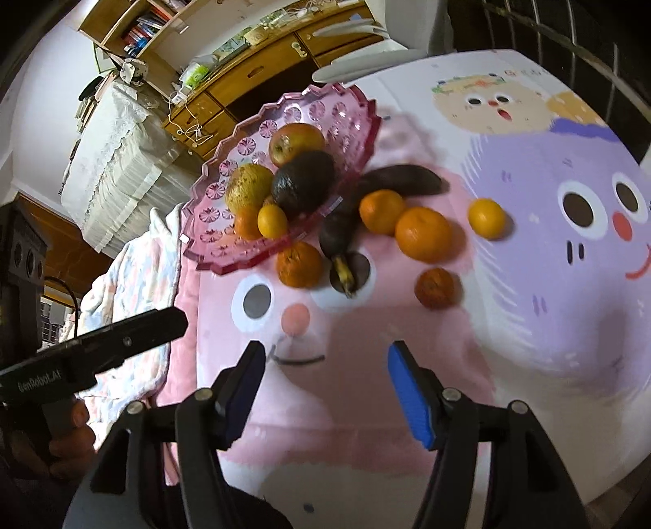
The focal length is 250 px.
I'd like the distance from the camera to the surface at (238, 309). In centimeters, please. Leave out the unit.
28.4
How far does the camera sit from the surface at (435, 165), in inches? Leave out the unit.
8.8
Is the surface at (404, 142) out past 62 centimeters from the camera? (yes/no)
No
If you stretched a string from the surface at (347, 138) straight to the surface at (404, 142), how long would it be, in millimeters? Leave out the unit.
68
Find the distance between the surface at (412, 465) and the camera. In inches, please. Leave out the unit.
5.9
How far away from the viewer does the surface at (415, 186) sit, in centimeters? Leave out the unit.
20.9
